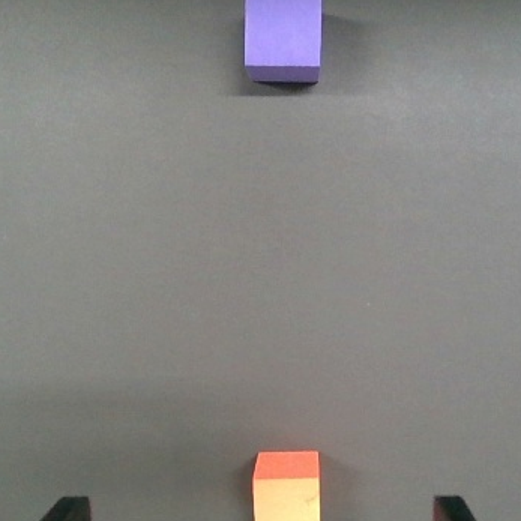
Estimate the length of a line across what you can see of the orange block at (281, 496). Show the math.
Actual size ≈ 6.2 cm
Edge pixels: (252, 496), (320, 496)
Size in pixels = 320 - 252 = 68 px
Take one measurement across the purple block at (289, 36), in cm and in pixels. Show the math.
Actual size ≈ 6.3 cm
Edge pixels: (243, 36), (322, 36)
Size in pixels = 322 - 243 = 79 px
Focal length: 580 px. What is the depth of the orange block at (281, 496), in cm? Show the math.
Depth = focal length × actual size / size in pixels = 580 × 6.2 / 68 = 52.9 cm
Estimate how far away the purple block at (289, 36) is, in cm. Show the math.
Depth = focal length × actual size / size in pixels = 580 × 6.3 / 79 = 46.3 cm
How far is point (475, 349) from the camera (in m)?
0.56
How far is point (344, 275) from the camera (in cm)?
55.2
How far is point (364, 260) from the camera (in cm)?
54.9
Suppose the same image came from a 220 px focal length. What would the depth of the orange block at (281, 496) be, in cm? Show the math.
Depth = focal length × actual size / size in pixels = 220 × 6.2 / 68 = 20.1 cm
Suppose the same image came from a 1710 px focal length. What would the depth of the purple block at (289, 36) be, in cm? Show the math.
Depth = focal length × actual size / size in pixels = 1710 × 6.3 / 79 = 136.4 cm
